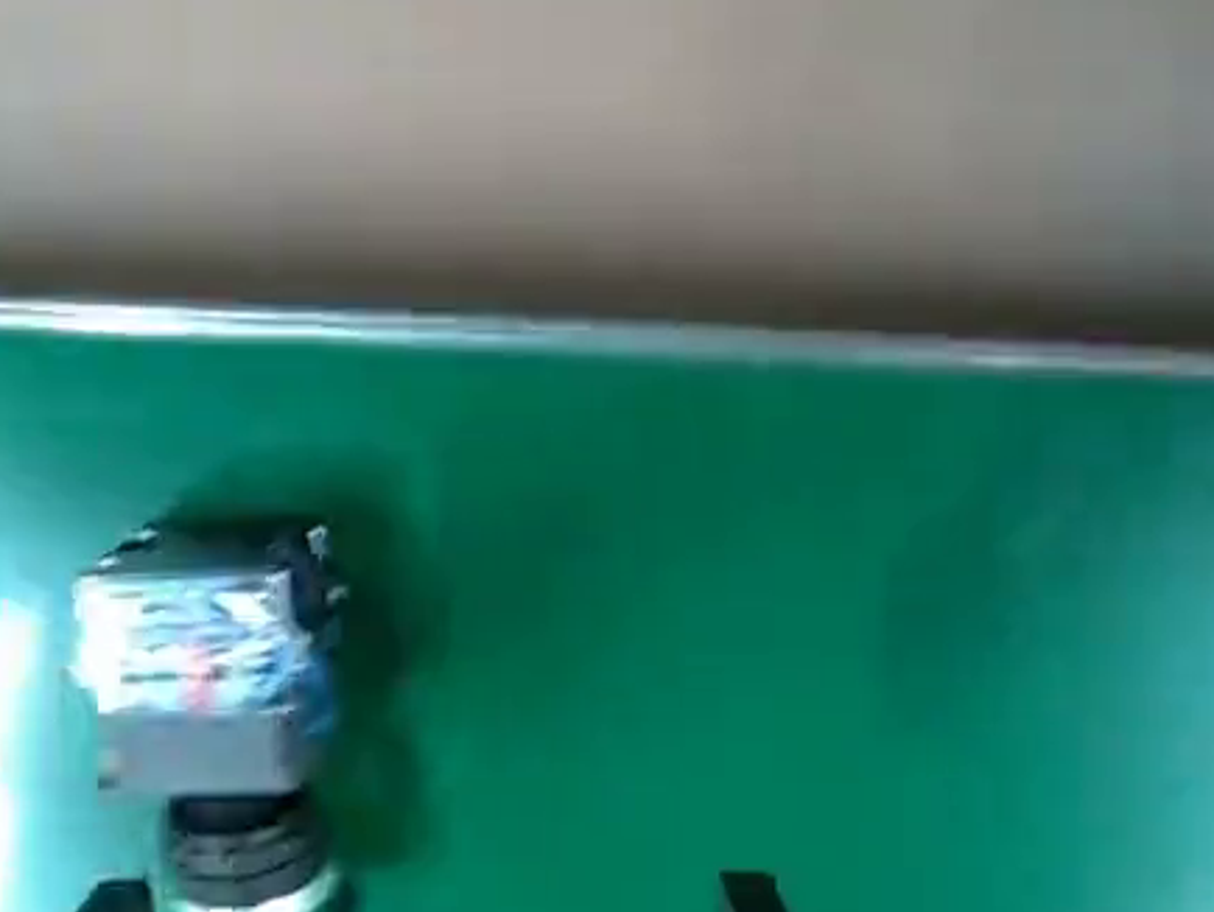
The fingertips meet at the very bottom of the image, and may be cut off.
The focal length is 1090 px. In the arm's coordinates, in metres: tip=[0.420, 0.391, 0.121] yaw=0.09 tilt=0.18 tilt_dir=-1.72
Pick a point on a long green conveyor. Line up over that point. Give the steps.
Long green conveyor: pixel (1013, 661)
Going straight down, the gripper lands at: (470, 730)
Gap right in the image ≈ 0.098 m
Gap up in the image ≈ 0.015 m
Image right, in the arm's axes = (cos(yaw), sin(yaw)) = (cos(0.09), sin(0.09)) = (0.996, 0.090)
Image up, in the arm's axes = (-sin(yaw), cos(yaw)) = (-0.090, 0.996)
Move = gap right * image right + gap up * image up = 0.098 * (0.996, 0.090) + 0.015 * (-0.090, 0.996) = (0.096, 0.024) m
Goal = tip + move = (0.420, 0.391) + (0.096, 0.024) = (0.516, 0.415) m
Length of the move = sqrt(0.096^2 + 0.024^2) = 0.099 m
Lined up already (within 0.02 m)? 0.099 >= 0.02, so no
